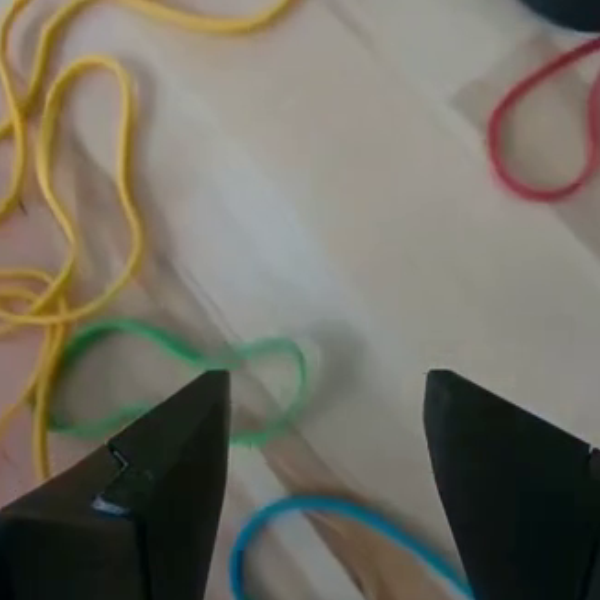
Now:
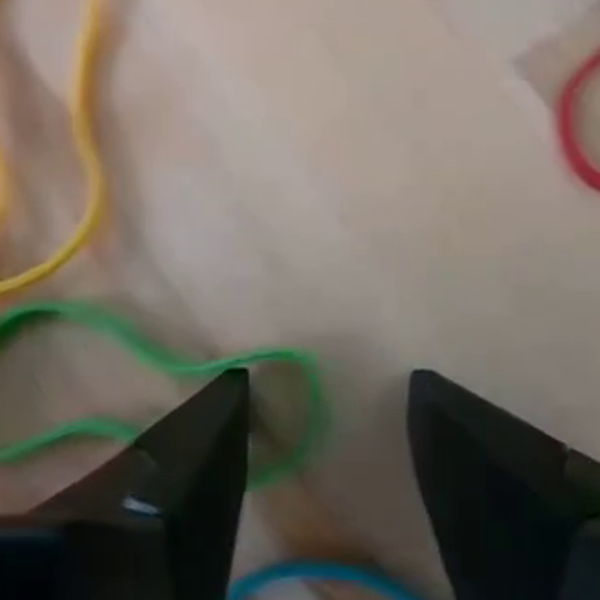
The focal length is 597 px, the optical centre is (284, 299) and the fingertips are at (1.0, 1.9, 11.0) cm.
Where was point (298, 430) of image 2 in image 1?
[294, 398]
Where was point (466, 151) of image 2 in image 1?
[415, 177]
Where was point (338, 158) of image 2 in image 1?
[316, 194]
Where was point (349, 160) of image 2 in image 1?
[324, 195]
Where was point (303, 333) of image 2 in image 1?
[297, 328]
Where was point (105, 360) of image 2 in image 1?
[153, 359]
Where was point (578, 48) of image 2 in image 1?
[504, 82]
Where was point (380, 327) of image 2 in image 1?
[358, 320]
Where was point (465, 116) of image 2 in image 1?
[412, 150]
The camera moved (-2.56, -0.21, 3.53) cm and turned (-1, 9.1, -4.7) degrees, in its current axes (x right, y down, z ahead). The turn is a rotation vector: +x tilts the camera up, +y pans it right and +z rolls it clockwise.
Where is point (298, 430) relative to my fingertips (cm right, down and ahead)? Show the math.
In image 1: (294, 398)
Lens distortion: small
Without the rotation = (294, 398) rotated by (1, -9.1, 4.7) degrees = (191, 385)
Disparity in x = 191 - 298 = -107 px
Pixels from centre = 191 - 284 = -93 px
Depth = (focal length × move right - pixels from centre × move ahead) / disparity = (597 × (-2.56) - (-93) × 3.53) / (-107) = (-1528.32 - (-328.29)) / (-107) = -1200.03 / (-107) = 11.2 cm
Right of the camera = (x - centre x) × depth / focal length = (298 - 284) × 11.2 / 597 = 0.3 cm
Down from the camera = (y - centre y) × depth / focal length = (430 - 299) × 11.2 / 597 = 2.5 cm
Offset = (right, down, depth) - fingertips = (0.3, 2.5, 11.2) - (1.0, 1.9, 11.0) = (-0.7, 0.6, 0.2) cm
Would the fingertips close on that exact spot? yes
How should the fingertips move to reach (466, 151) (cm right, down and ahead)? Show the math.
In image 1: (415, 177)
Lens distortion: small
Without the rotation = (415, 177) rotated by (1, -9.1, 4.7) degrees = (328, 176)
Disparity in x = 328 - 466 = -138 px
Pixels from centre = 328 - 284 = 44 px
Depth = (focal length × move right - pixels from centre × move ahead) / disparity = (597 × (-2.56) - 44 × 3.53) / (-138) = (-1528.32 - 155.32) / (-138) = -1683.64 / (-138) = 12.2 cm
Right of the camera = (x - centre x) × depth / focal length = (466 - 284) × 12.2 / 597 = 3.7 cm
Down from the camera = (y - centre y) × depth / focal length = (151 - 299) × 12.2 / 597 = -3.0 cm
Offset = (right, down, depth) - fingertips = (3.7, -3.0, 12.2) - (1.0, 1.9, 11.0) = (2.7, -4.9, 1.2) cm
Would the fingertips close on that exact spot? no
